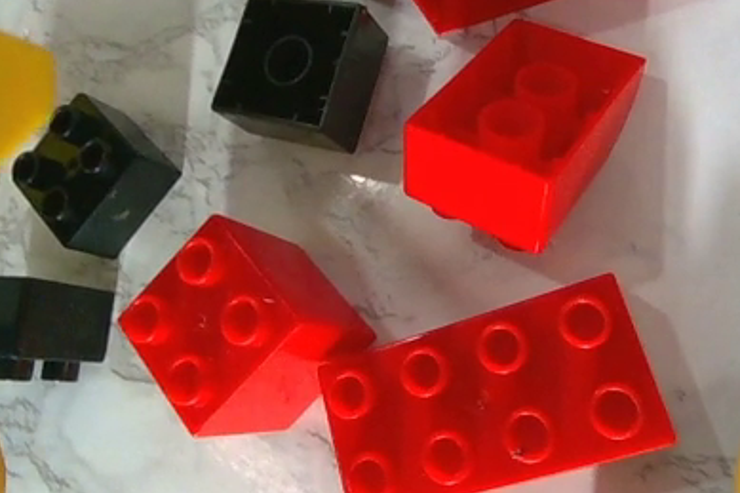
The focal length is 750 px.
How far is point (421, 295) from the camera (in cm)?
17.2
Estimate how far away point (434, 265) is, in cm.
17.3
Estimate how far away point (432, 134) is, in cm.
14.3
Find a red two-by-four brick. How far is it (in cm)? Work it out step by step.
Pixel: (537, 387)
Edge pixels: (332, 437), (645, 359)
Span in pixels = √((645 - 332)² + (437 - 359)²) = 323 px
Actual span ≈ 6.2 cm
Depth = focal length × actual span / span in pixels = 750 × 6.2 / 323 = 14.4 cm
